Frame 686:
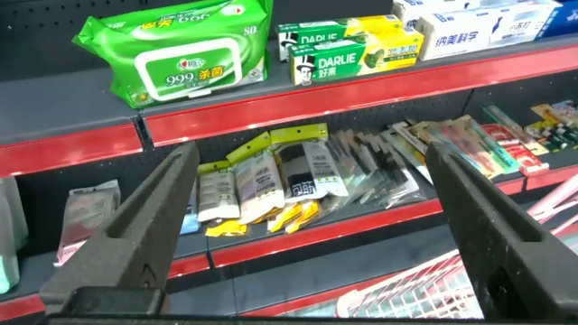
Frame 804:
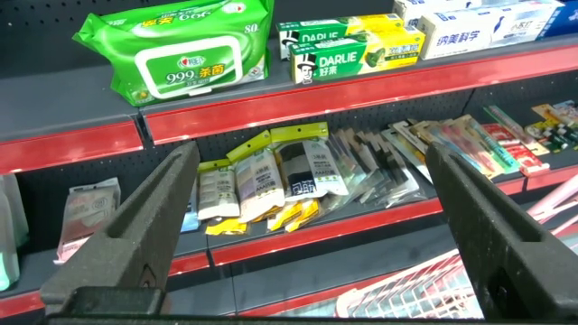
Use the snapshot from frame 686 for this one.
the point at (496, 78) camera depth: 45.3 cm
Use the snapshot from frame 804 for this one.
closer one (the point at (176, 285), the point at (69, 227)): The point at (69, 227)
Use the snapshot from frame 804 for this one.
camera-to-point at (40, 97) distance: 40.7 cm
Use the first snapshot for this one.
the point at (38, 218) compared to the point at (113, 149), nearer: The point at (113, 149)
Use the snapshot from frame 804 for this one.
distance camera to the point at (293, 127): 76.5 cm
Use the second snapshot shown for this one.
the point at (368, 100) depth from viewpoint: 41.8 cm
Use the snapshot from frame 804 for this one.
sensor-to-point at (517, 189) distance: 78.7 cm
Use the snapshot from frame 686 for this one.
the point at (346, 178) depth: 71.0 cm
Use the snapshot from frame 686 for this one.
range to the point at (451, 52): 43.7 cm
